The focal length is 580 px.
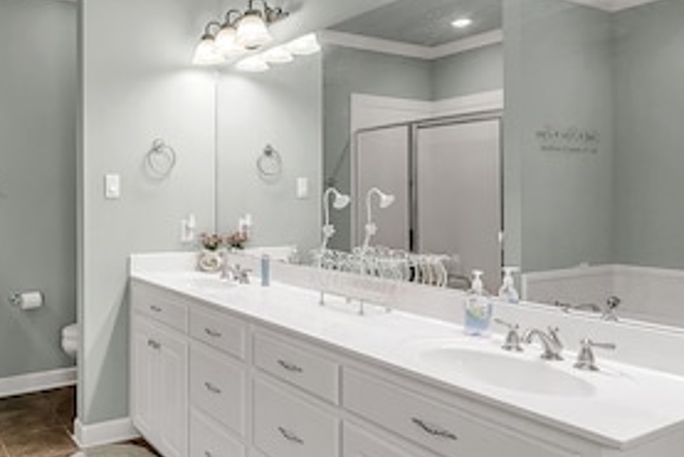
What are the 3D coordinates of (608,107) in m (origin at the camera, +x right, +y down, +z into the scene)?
(0.68, -0.34, 1.76)

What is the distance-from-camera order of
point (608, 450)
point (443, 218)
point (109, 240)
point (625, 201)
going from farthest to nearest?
point (109, 240) > point (443, 218) > point (625, 201) > point (608, 450)

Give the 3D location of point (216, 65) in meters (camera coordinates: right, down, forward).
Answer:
(-0.73, -0.93, 3.15)

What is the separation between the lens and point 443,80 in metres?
2.14

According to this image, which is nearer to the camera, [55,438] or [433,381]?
[433,381]

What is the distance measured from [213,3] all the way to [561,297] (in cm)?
241

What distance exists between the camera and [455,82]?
2107 millimetres

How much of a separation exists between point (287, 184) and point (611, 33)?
150cm

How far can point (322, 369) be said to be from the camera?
1773mm

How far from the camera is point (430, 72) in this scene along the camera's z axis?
7.15 ft

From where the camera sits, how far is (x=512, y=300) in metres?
1.96

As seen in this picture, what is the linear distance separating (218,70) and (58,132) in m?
1.25

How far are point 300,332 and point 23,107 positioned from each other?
267 centimetres

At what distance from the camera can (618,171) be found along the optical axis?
1.76 m

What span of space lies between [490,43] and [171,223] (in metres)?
1.87

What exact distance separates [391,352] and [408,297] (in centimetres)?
59

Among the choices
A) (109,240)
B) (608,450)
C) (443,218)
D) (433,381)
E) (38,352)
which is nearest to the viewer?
(608,450)

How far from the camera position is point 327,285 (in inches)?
102

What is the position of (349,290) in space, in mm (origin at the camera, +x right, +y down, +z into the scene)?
(-6, 242, 2477)

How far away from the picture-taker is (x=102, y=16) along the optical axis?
274 cm

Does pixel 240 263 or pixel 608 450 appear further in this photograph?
pixel 240 263

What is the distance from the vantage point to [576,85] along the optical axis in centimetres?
183

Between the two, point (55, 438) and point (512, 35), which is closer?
point (512, 35)
